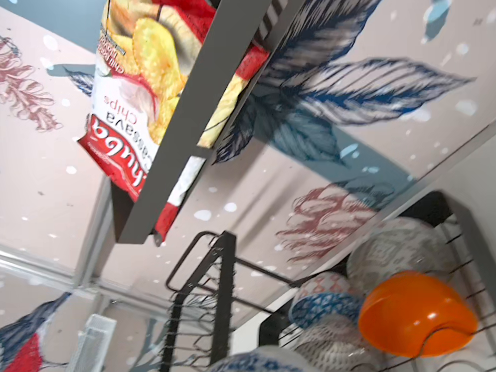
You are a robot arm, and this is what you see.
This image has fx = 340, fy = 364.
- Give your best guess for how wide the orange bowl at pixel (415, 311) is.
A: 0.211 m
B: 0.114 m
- B
